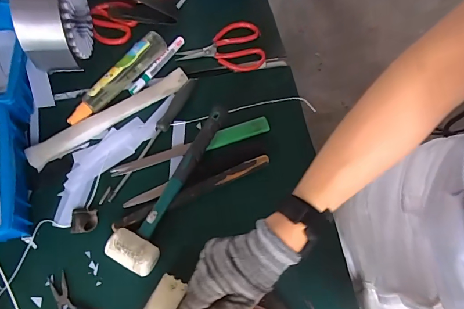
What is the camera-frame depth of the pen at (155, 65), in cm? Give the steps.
Opposite edges: (183, 38), (130, 93)
Physical size across the view ≈ 13.8 cm
Apparent size = √((183 − 130)² + (93 − 38)²) = 76 px
Focal length ≈ 340 px
Depth = focal length × physical size ÷ apparent size = 340 × 13.8 ÷ 76 = 61.7 cm
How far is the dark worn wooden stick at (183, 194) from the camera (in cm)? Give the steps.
Opposite edges: (111, 226), (269, 160)
Physical size across the view ≈ 27.1 cm
Apparent size = √((269 − 111)² + (226 − 160)²) = 171 px
Depth = focal length × physical size ÷ apparent size = 340 × 27.1 ÷ 171 = 53.9 cm
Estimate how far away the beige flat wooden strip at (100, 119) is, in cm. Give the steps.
Opposite edges: (28, 163), (187, 77)
Physical size across the view ≈ 30.9 cm
Apparent size = √((187 − 28)² + (163 − 77)²) = 181 px
Depth = focal length × physical size ÷ apparent size = 340 × 30.9 ÷ 181 = 58.0 cm
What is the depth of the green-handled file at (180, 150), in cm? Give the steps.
Opposite edges: (111, 175), (268, 122)
Physical size across the view ≈ 27.6 cm
Apparent size = √((268 − 111)² + (175 − 122)²) = 166 px
Depth = focal length × physical size ÷ apparent size = 340 × 27.6 ÷ 166 = 56.5 cm
